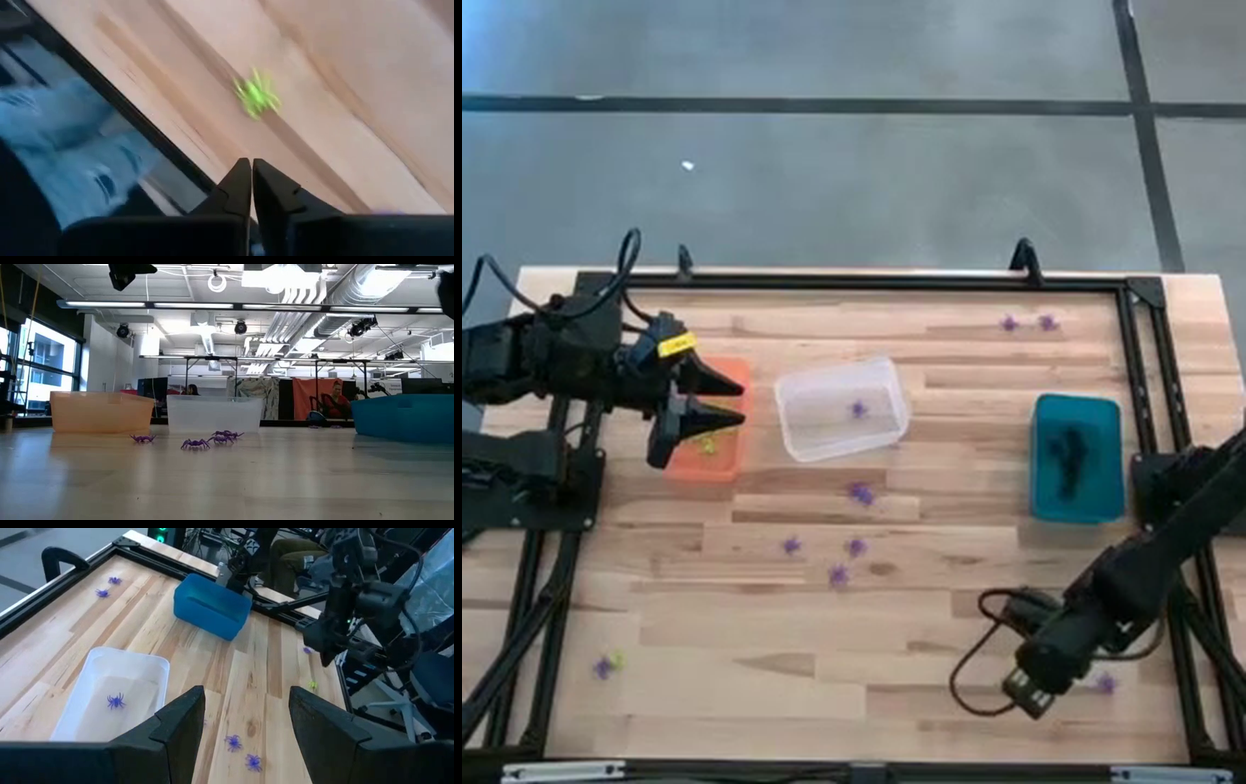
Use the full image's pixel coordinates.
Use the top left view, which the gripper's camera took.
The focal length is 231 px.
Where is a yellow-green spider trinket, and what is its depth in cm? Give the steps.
Pixel: (256, 95)
Opposite edges: (240, 101), (272, 85)
Size in pixels = sqrt((272 - 240)^2 + (101 - 85)^2) = 36 px
Physical size: about 2.4 cm
Depth = focal length * physical size / size in pixels = 231 * 2.4 / 36 = 15.4 cm
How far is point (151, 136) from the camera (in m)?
0.209
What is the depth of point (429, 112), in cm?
11.6
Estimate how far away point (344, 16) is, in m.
0.111
